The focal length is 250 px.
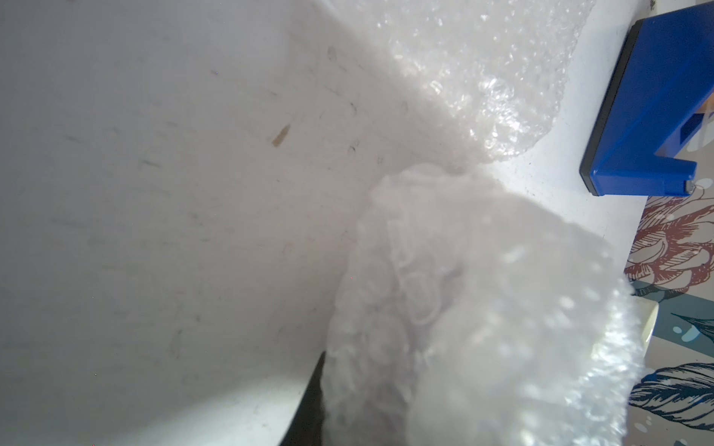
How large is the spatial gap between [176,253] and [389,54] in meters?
0.096

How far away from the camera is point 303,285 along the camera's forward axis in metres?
0.098

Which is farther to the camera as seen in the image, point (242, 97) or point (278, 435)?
point (278, 435)

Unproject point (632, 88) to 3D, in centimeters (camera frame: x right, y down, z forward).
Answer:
(25.0, -11.5, 23.1)

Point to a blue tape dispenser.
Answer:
(656, 99)

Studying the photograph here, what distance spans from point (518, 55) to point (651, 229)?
2.071 feet

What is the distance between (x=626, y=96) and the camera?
0.233 m

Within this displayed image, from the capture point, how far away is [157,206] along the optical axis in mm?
67

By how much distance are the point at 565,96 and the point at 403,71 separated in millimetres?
174

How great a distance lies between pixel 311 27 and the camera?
0.078 m

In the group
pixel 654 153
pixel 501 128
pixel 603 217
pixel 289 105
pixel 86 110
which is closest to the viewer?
pixel 86 110

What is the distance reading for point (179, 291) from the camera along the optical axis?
0.244ft

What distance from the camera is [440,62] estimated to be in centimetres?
11.0

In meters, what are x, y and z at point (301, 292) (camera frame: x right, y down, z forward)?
(-0.021, 0.025, 0.098)

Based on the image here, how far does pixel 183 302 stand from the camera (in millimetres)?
76

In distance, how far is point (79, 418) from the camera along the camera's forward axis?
68mm

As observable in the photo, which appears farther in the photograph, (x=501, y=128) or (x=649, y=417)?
(x=649, y=417)

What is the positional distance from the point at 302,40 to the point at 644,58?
1.078ft
